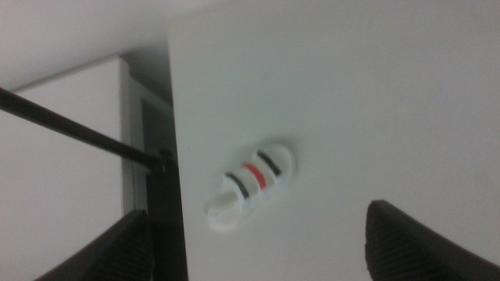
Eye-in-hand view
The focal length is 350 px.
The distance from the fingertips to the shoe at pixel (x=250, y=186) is 0.267 meters.
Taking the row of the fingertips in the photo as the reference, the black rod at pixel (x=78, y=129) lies above it.
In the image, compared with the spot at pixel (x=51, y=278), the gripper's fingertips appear higher.
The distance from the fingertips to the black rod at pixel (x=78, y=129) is 0.343 meters.
